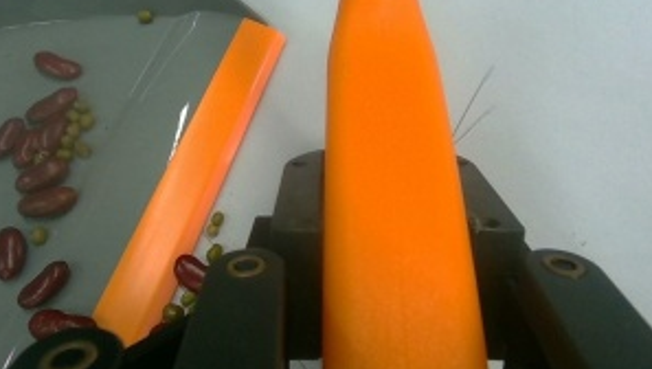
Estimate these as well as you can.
* **camera depth of the spot at pixel x=5, y=75:** 17.5 centimeters
* **distance from camera to the spot at pixel x=86, y=179:** 15.7 centimeters
* **measured depth of the spot at pixel x=3, y=302:** 14.1 centimeters
